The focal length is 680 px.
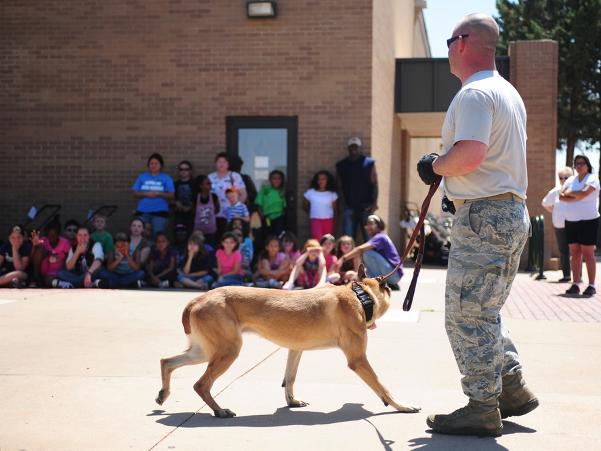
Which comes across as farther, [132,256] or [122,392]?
[132,256]

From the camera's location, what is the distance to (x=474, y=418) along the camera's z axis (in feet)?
12.6

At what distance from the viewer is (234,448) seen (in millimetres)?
3642

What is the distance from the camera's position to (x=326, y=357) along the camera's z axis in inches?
239

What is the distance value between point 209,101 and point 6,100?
411 cm

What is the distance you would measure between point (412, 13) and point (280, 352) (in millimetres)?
17836

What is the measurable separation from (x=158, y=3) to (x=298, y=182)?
441 cm

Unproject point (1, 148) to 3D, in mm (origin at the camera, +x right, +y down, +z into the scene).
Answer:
(-5979, -1542, 13564)

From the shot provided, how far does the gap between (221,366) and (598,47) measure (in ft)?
82.5

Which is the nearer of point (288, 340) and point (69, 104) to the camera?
point (288, 340)

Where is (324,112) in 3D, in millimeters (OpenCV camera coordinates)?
(445, -2126, 12843)

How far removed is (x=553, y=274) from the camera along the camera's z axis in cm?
1452

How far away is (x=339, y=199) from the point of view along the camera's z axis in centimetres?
1278

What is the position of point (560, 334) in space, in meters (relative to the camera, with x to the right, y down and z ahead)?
(2.66, 1.11, 7.02)

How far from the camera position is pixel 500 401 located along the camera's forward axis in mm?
4117

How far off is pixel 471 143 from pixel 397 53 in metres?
13.6

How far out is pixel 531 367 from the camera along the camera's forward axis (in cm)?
556

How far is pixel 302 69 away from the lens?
12877mm

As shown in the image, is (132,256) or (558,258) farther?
(558,258)

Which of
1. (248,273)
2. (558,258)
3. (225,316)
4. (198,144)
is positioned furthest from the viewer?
(558,258)

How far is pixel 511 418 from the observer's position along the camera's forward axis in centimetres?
429

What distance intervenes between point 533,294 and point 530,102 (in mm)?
6809

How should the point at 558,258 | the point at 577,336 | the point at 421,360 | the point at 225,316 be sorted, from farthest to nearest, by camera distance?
the point at 558,258, the point at 577,336, the point at 421,360, the point at 225,316
